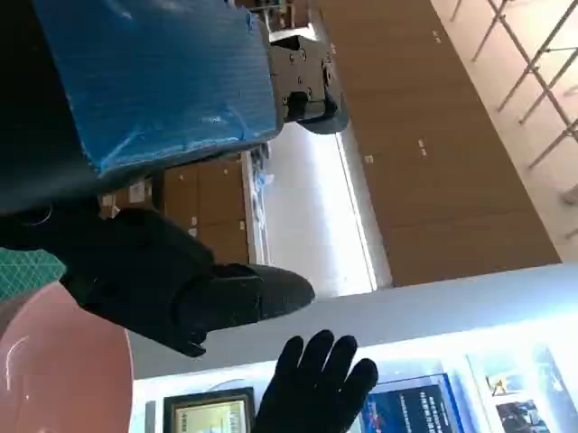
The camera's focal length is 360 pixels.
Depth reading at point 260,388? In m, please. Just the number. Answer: 1.15
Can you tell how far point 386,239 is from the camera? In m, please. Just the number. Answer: 1.79
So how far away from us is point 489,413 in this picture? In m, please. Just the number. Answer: 1.05
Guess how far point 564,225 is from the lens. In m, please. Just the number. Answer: 2.03
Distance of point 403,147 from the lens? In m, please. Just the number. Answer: 2.01
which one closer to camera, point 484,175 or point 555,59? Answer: point 484,175
